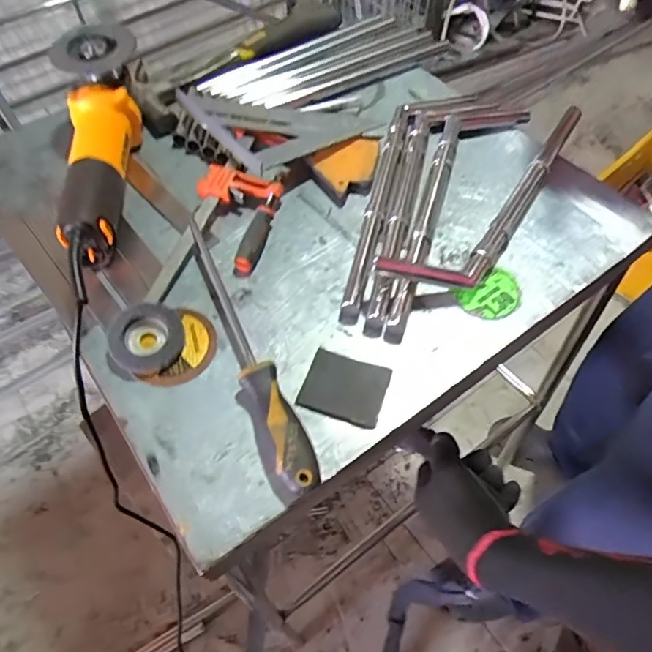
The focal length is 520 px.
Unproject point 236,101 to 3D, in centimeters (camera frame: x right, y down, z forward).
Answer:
(-11.5, -28.9, 66.8)

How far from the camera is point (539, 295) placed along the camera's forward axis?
0.499m

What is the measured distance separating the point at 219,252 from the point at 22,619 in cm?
109.4

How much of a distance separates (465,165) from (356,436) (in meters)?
0.359

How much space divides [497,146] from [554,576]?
0.463m

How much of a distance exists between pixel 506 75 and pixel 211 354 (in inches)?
89.95

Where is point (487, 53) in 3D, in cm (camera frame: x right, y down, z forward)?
(72.6, -122.3, 233.5)

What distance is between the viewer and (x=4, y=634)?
1121 mm

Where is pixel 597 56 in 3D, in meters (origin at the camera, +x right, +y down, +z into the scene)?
(1.237, -1.227, 2.369)

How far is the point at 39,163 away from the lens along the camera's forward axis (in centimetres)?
61.6

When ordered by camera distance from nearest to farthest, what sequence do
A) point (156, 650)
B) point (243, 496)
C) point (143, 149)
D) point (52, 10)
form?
point (243, 496) < point (143, 149) < point (156, 650) < point (52, 10)

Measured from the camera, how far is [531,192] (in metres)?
0.557

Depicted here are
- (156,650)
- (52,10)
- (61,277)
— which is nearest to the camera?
(61,277)

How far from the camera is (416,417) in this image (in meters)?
0.436

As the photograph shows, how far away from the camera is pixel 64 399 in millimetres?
1437

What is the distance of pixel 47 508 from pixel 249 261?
1.098 metres

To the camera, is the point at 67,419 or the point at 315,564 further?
the point at 67,419

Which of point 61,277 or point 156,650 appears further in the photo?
point 156,650

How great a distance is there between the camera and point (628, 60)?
2357 millimetres

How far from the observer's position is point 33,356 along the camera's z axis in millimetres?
1527

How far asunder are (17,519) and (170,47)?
1983 mm

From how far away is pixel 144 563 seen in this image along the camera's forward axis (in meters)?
1.187

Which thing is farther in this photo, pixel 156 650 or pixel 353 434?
pixel 156 650
